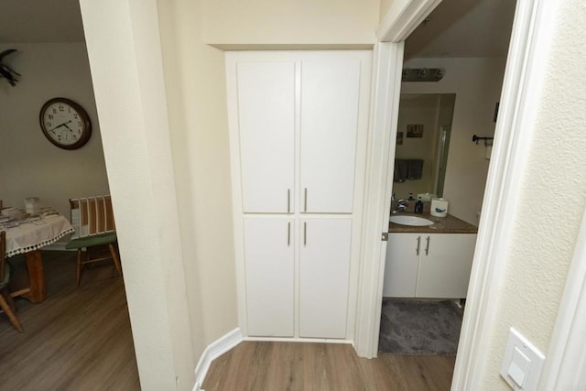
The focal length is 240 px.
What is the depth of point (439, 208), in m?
2.418
